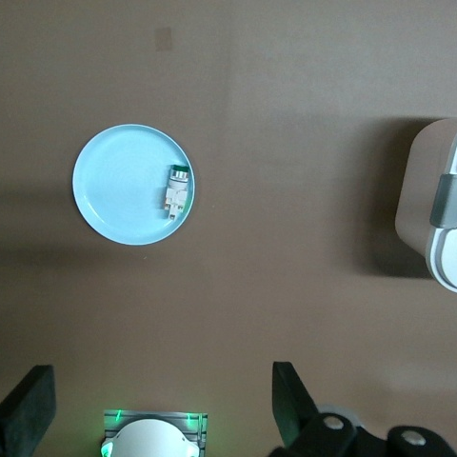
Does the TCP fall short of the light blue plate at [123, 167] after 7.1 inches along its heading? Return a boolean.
true
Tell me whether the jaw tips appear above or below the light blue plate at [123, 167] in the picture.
below
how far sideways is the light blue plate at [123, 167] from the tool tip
0.091 meters left
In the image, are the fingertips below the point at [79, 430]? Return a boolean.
false
